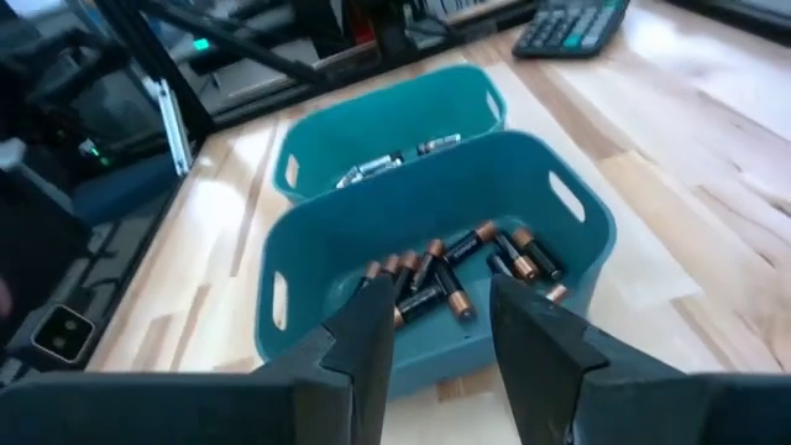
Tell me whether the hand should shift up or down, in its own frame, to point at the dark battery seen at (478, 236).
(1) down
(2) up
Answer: 1
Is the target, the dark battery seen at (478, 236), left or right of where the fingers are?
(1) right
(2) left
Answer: 1
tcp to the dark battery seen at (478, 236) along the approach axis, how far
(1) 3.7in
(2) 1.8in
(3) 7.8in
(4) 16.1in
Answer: 3
